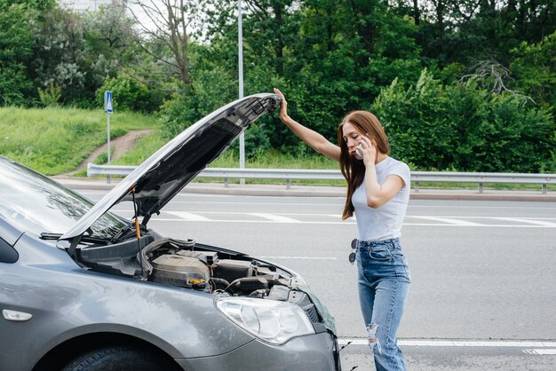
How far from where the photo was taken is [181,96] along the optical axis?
96.9 feet

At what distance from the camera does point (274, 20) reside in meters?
28.9

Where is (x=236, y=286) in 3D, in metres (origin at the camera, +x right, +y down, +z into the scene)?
(-0.22, 0.54, 3.30)

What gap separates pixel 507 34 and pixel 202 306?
33.6 m

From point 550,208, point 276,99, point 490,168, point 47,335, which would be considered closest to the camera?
point 47,335

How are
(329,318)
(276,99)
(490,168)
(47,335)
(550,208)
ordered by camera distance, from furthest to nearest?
(490,168), (550,208), (276,99), (329,318), (47,335)

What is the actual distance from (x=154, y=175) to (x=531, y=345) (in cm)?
346

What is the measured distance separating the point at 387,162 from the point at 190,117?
24665 mm

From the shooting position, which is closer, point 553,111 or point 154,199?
point 154,199

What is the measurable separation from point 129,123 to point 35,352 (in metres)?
30.9

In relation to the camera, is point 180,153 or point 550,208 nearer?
point 180,153

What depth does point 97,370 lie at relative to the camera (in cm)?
258

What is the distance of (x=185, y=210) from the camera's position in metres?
12.9

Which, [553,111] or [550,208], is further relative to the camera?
[553,111]

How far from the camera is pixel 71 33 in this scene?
129ft

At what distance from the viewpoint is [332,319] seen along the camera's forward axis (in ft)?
11.1

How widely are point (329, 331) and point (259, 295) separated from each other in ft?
1.27

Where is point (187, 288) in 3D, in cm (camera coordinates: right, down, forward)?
(-43, 49, 298)

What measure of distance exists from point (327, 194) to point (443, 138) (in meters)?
9.40

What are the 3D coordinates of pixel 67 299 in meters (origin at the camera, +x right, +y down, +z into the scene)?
(-0.87, 0.47, 2.57)

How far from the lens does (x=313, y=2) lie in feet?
99.3

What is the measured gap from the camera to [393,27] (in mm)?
30594

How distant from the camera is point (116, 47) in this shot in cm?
4222
